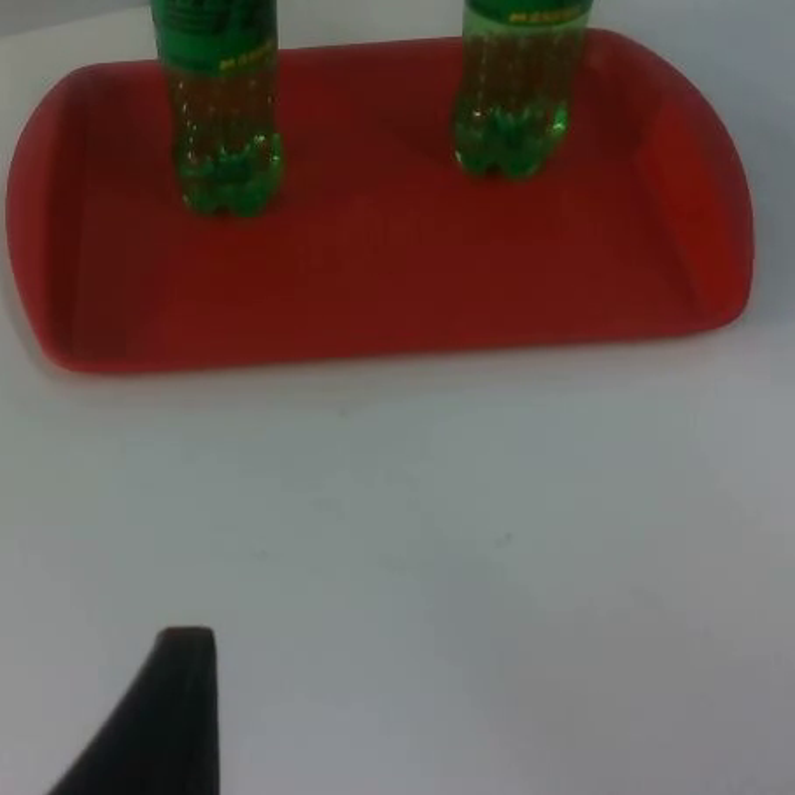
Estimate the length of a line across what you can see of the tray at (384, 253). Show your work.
Actual span ~ 37.8 cm
Opposite edges: (7, 225), (742, 176)
Apparent span = sqrt((742 - 7)**2 + (225 - 176)**2) = 737 px
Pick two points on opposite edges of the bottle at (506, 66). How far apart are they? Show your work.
Actual span ~ 5.7 cm
Opposite edges: (465, 62), (574, 73)
Apparent span = sqrt((574 - 465)**2 + (73 - 62)**2) = 110 px
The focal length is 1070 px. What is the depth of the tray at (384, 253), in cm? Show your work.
Depth = focal length * actual span / apparent span = 1070 * 37.8 / 737 = 54.9 cm
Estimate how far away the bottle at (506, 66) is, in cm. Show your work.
Depth = focal length * actual span / apparent span = 1070 * 5.7 / 110 = 55.4 cm
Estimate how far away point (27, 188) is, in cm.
56.7
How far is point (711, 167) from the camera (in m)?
0.561
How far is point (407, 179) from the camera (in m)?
0.602
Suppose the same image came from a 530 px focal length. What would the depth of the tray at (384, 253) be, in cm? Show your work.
Depth = focal length * actual span / apparent span = 530 * 37.8 / 737 = 27.2 cm
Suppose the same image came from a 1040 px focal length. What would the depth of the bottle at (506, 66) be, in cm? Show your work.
Depth = focal length * actual span / apparent span = 1040 * 5.7 / 110 = 53.9 cm
